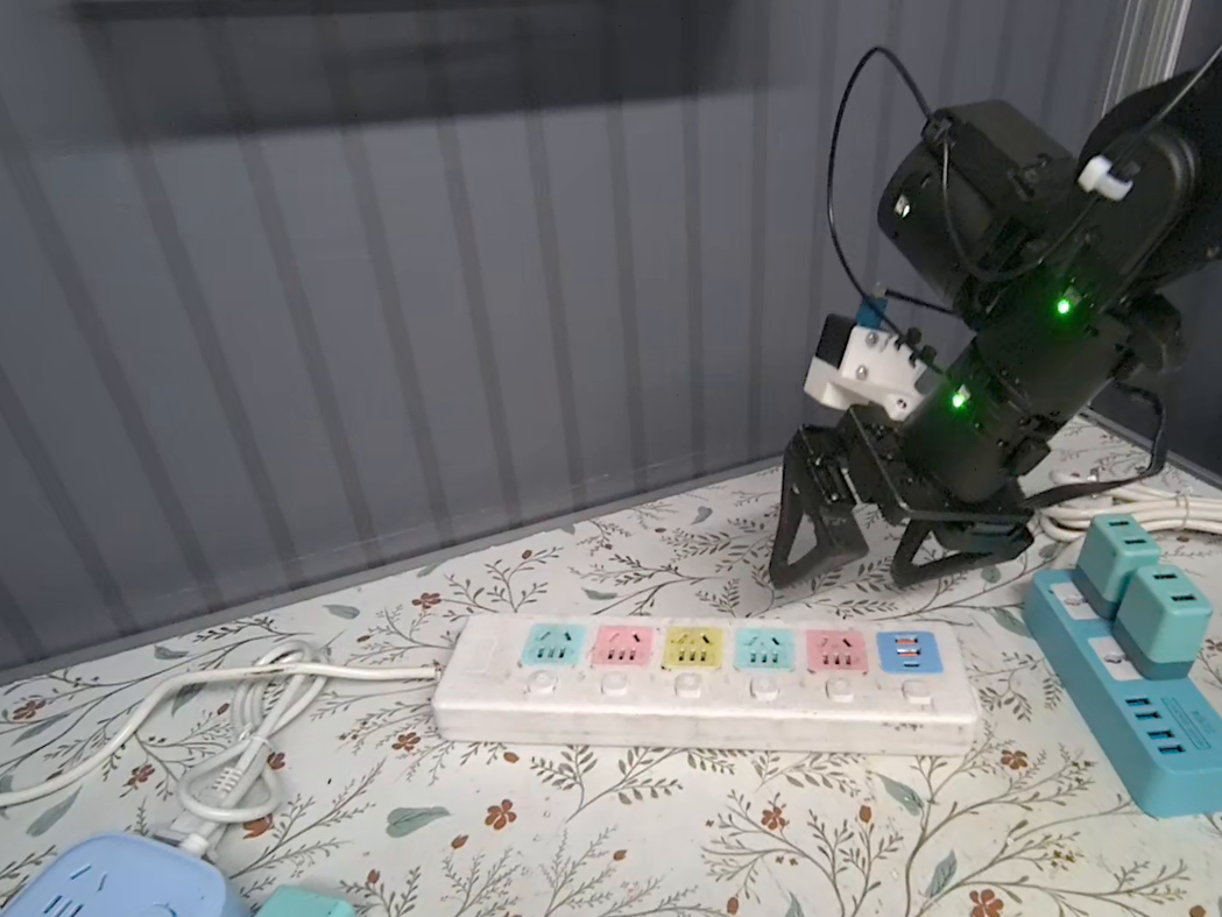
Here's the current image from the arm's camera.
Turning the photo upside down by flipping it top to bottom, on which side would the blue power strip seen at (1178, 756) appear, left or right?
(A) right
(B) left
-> A
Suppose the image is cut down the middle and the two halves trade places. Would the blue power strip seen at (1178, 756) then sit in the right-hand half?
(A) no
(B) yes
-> A
